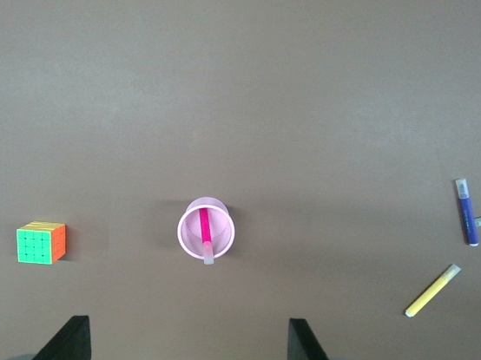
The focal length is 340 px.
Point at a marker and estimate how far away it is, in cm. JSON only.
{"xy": [454, 269], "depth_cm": 63.6}
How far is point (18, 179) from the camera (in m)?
0.61
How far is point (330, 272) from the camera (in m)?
0.65
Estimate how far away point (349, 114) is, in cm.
58.7
